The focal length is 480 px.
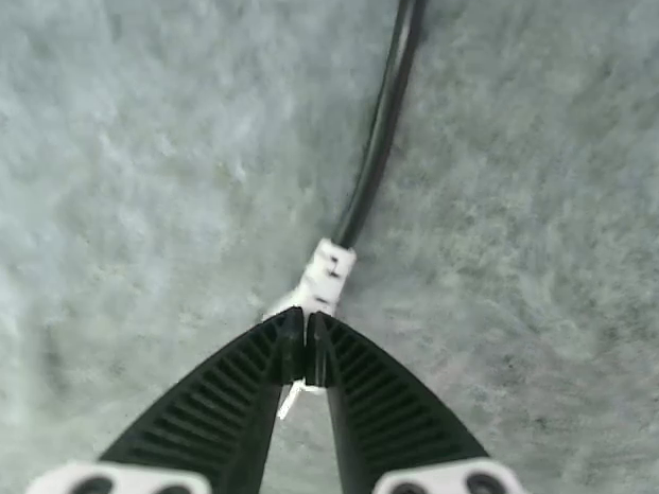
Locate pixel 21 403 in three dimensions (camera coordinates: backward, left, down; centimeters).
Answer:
(-14.9, 9.4, 4.8)

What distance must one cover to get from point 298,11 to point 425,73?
3.1 centimetres

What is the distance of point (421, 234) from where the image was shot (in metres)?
0.123

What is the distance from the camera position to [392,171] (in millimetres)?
118

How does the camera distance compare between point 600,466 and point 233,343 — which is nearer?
point 233,343

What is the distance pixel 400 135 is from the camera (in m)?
0.115

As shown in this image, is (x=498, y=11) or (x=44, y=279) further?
(x=44, y=279)

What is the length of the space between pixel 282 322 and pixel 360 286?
24mm

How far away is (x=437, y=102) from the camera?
4.39 inches

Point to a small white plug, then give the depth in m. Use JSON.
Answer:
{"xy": [326, 271], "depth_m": 0.127}

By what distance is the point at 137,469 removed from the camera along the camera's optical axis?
0.245ft

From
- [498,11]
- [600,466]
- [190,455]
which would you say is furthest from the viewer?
[600,466]

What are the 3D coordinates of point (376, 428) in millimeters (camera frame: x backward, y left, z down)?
(-87, -9, 33)

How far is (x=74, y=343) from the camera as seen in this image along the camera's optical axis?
0.140 m

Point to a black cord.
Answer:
(378, 131)

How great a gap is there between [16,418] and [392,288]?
123mm

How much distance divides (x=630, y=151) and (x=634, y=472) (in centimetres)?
10.4

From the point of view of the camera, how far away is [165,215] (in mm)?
125

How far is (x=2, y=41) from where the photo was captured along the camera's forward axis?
4.39 inches
